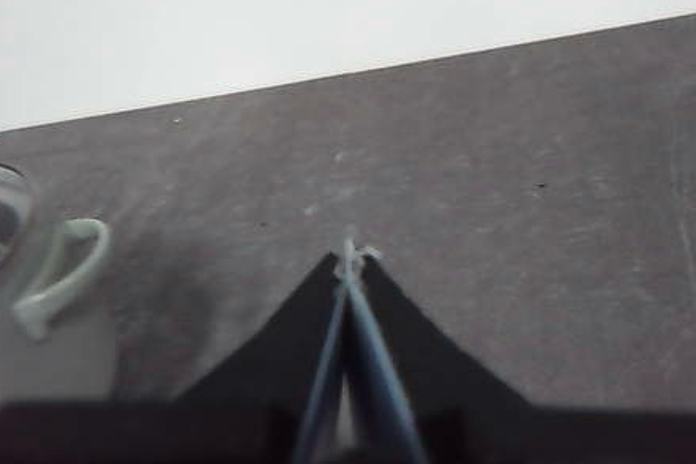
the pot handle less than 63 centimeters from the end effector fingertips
Yep

